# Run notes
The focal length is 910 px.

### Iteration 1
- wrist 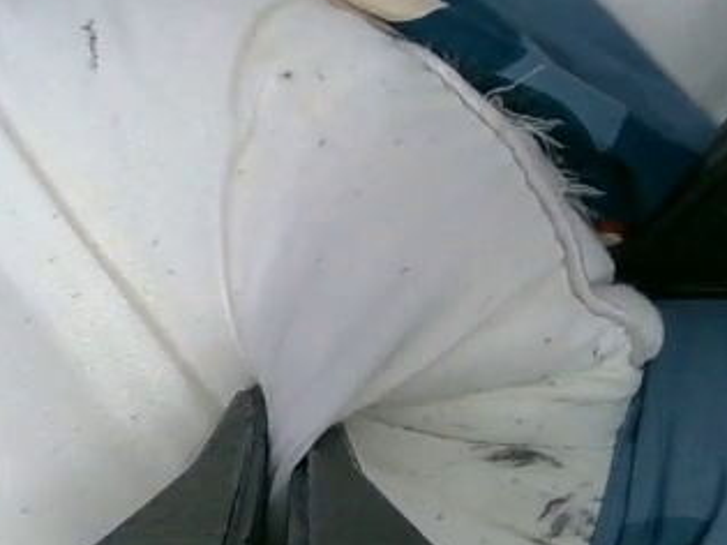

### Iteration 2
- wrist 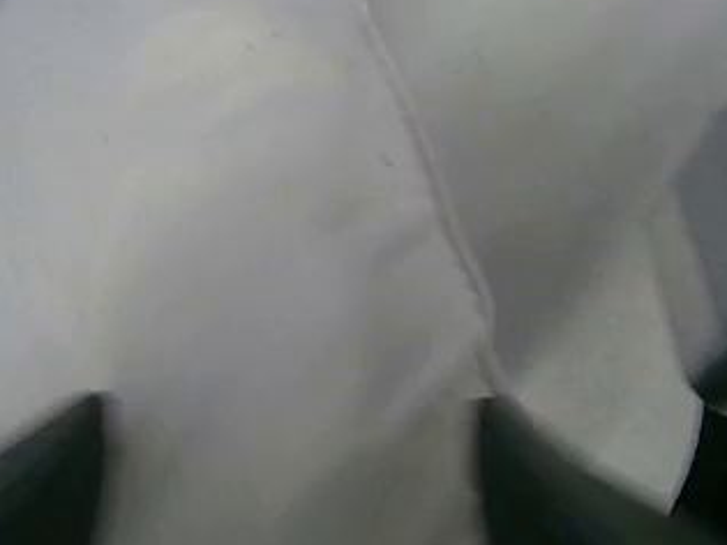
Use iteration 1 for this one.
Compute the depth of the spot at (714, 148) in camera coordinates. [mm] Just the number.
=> 224
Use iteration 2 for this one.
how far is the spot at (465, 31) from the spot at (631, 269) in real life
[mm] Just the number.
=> 121
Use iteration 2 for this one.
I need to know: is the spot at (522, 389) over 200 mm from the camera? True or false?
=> true
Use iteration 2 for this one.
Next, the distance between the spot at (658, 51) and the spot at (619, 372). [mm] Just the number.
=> 135
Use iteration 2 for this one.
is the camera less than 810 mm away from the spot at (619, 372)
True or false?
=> true
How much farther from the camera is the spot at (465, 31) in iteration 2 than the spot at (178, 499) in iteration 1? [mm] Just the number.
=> 285
